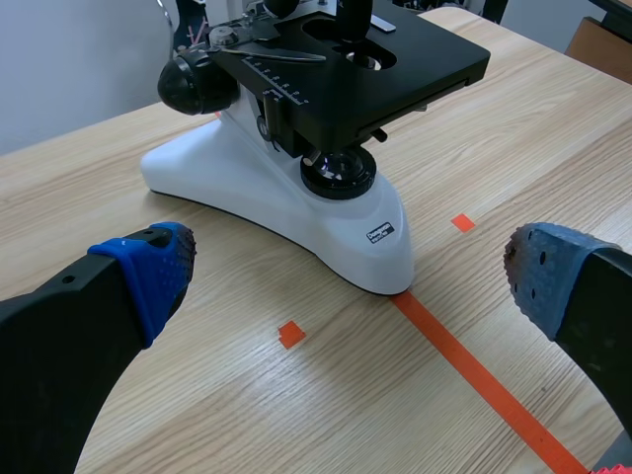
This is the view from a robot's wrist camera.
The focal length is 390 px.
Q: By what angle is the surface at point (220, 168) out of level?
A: around 22°
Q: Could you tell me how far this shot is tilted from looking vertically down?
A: around 39°
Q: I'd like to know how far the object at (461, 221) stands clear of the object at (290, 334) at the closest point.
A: around 20 cm
